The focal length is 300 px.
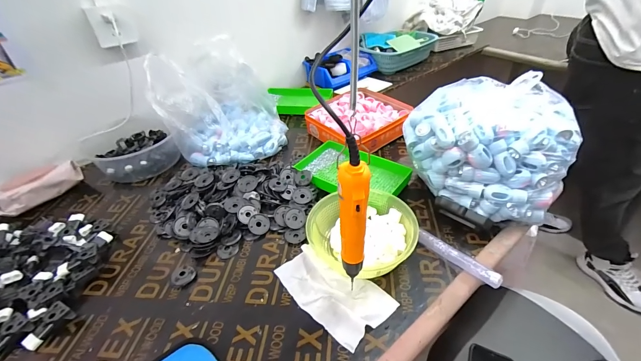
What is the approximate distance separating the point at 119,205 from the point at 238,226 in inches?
12.55

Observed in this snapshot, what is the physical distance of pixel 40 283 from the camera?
1.791 ft

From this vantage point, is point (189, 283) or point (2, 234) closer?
point (189, 283)

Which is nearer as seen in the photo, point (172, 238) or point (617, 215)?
point (172, 238)

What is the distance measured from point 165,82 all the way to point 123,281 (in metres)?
0.447

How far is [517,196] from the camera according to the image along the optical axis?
0.524 m

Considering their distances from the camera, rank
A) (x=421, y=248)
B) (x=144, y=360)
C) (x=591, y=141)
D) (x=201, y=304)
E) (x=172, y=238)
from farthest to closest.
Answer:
(x=591, y=141) → (x=172, y=238) → (x=421, y=248) → (x=201, y=304) → (x=144, y=360)

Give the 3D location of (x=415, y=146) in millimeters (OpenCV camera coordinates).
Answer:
(192, -68, 609)

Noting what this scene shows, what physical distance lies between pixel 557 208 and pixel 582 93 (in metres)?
0.623

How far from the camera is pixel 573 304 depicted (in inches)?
43.72

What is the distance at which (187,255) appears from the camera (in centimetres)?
59.0

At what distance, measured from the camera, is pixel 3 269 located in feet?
1.950

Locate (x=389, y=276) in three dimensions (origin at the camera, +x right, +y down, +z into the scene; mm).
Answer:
(119, 166, 522)

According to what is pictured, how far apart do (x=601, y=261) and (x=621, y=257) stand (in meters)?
0.090

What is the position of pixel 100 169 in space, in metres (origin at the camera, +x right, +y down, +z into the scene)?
(-0.569, -0.030, 0.802)

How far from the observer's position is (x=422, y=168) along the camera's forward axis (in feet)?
2.015

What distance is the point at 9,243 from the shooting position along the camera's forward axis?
606 mm

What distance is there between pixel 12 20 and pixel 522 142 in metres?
1.067

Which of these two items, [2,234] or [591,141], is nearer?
[2,234]

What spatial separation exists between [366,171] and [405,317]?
0.274 m

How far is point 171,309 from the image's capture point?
508 millimetres

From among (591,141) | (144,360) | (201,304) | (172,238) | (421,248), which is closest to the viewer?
(144,360)

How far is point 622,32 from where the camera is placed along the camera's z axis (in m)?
0.829
